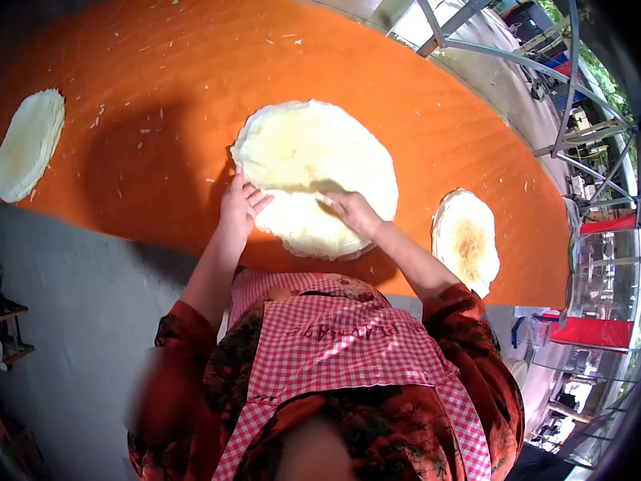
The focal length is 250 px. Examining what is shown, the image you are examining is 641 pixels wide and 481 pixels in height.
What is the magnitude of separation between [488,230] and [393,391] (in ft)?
2.908

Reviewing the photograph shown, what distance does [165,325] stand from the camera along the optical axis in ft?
1.008

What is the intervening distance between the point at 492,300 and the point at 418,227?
1.962ft

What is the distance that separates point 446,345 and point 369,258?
15.63 inches

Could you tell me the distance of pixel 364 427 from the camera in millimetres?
150

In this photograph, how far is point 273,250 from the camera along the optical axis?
55.3 centimetres

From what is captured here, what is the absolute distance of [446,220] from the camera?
713 millimetres

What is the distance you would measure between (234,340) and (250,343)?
0.020 metres

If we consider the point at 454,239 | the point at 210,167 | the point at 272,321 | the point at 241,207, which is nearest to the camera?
the point at 272,321

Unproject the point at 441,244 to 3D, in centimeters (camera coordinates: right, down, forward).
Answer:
(38.4, 1.2, 70.9)

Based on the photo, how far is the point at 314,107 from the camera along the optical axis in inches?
22.82

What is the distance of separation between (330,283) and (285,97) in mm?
492

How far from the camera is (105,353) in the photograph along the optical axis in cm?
105.9

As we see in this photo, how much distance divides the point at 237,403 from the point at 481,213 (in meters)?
0.973

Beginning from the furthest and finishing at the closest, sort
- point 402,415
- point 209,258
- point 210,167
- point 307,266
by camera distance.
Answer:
point 307,266, point 210,167, point 209,258, point 402,415

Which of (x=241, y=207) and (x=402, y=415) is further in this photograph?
(x=241, y=207)

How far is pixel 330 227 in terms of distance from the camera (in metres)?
0.629

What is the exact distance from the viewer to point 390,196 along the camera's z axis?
0.635m

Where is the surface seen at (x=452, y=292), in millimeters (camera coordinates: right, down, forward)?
(226, 86, 371)

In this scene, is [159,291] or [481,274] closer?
[481,274]

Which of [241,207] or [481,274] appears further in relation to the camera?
[481,274]

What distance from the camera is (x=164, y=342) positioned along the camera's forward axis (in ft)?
0.927

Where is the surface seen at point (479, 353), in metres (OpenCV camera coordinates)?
(0.211, 0.144, 0.247)
